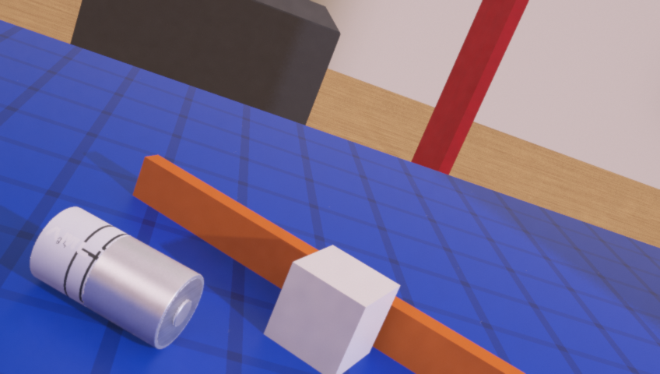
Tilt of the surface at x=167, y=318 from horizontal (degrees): 90
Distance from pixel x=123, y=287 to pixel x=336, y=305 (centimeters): 8.9
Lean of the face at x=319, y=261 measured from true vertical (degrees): 90
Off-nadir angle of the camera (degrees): 72
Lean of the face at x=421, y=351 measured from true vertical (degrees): 0
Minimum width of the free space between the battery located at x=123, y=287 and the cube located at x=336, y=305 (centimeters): 3.7
